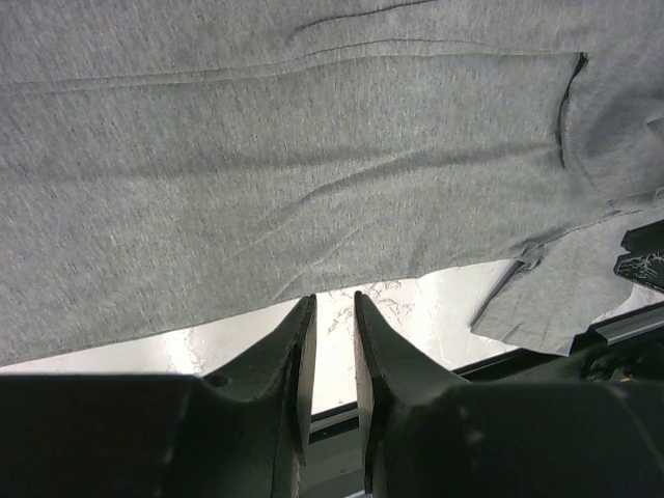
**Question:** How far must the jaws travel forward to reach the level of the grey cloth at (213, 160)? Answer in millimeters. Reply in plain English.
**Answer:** The grey cloth at (213, 160) is 89 millimetres ahead.

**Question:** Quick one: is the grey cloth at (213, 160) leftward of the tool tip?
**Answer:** Yes.

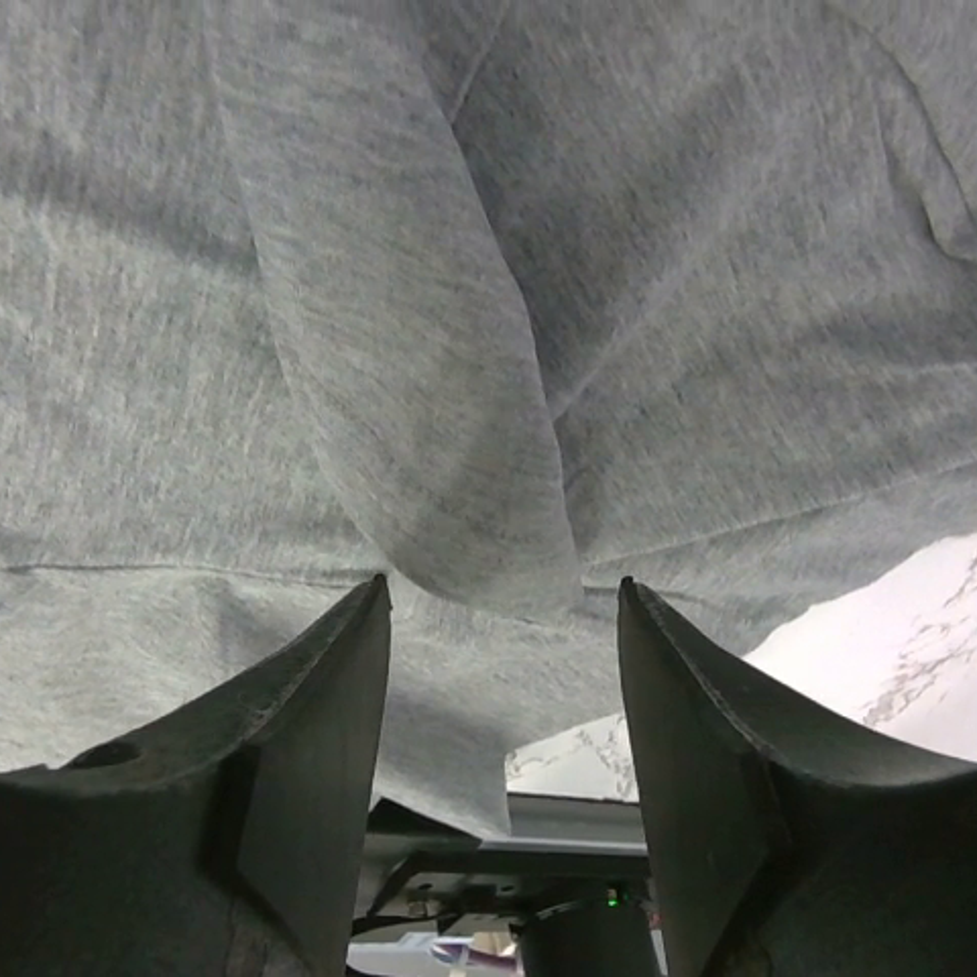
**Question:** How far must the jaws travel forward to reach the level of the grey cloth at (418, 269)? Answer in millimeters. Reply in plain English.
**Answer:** The grey cloth at (418, 269) is 31 millimetres ahead.

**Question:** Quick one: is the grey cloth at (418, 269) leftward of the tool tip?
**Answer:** Yes.

